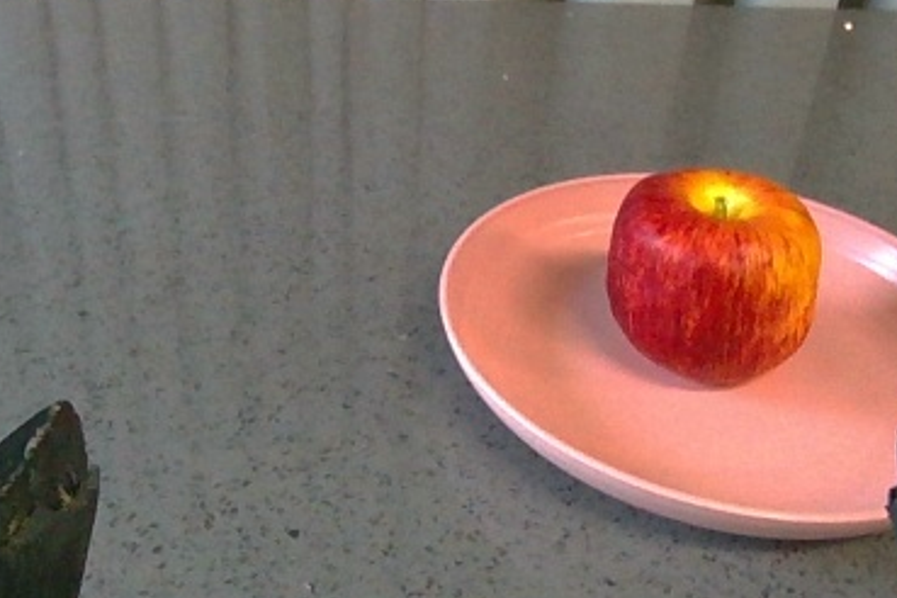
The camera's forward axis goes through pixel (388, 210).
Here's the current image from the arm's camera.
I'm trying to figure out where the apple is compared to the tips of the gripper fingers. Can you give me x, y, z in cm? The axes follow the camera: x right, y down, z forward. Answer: (9.4, -1.0, 20.2)
